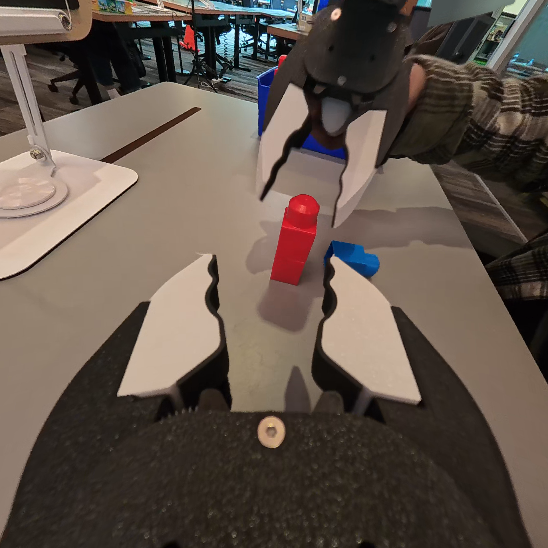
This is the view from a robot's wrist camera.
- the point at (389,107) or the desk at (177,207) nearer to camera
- The point at (389,107), I think.
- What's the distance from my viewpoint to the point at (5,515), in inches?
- Somewhere near 4.9 in.
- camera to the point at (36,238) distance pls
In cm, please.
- About 23.9 cm from the camera.
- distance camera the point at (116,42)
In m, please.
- Approximately 2.096 m.
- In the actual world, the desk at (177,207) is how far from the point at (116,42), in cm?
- My estimate is 299.0 cm.
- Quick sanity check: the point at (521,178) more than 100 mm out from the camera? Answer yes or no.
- yes
